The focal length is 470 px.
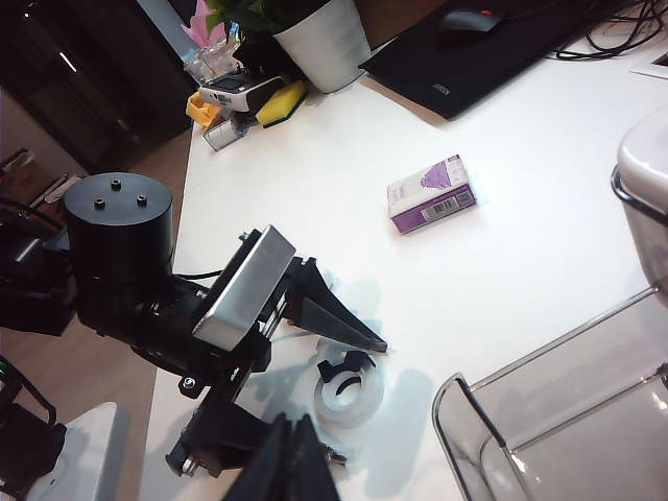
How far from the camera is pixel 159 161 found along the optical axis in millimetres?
4310

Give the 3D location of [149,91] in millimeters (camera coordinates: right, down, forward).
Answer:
(-1762, -1461, 4418)

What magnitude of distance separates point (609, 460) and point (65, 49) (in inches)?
195.92

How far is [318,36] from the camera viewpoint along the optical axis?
0.805 metres

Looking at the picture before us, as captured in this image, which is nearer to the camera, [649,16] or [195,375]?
[195,375]

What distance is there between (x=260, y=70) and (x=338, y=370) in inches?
32.68

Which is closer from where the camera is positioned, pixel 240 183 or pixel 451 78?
pixel 451 78

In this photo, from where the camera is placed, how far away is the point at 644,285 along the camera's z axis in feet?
0.926

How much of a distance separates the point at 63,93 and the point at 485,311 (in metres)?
4.970

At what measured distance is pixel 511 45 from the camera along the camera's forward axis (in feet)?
1.801

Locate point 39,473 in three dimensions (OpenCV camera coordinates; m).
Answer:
(-0.297, 0.222, 0.468)

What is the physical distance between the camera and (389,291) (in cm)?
39.3

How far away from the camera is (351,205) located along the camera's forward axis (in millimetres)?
530

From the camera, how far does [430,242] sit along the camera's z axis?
0.411m

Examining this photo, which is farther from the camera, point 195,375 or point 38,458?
point 38,458

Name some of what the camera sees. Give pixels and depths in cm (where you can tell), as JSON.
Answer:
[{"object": "clear round transparent tape", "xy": [349, 395]}, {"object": "smooth white table", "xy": [522, 270], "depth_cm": 33.7}]

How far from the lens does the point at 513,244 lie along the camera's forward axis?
0.360 meters

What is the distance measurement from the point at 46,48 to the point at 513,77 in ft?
15.512
